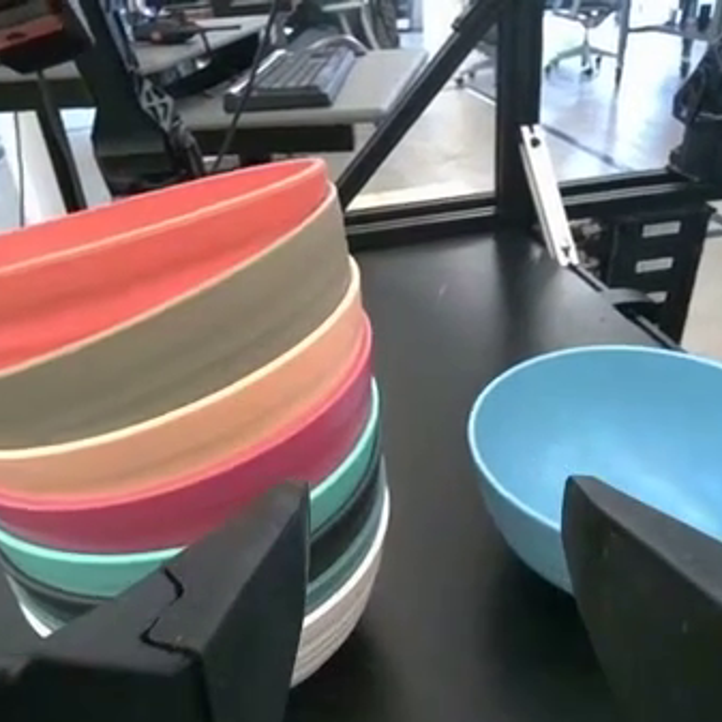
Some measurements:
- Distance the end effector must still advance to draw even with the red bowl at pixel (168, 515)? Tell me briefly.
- 2.8 inches along the approach axis.
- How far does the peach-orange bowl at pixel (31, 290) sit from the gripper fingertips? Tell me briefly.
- approx 4.6 inches
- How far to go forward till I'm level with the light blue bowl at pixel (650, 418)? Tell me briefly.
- 9.5 inches ahead.
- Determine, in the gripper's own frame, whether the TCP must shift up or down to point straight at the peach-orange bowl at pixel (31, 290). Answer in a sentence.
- Shift up.
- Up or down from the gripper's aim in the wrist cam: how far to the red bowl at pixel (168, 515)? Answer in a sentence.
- That's 1.6 inches down, gripper frame.
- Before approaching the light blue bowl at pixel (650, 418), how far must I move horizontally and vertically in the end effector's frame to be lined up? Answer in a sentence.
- Move 5.2 inches right and 3.2 inches down.
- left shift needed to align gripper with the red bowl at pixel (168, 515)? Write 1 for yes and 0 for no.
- 1
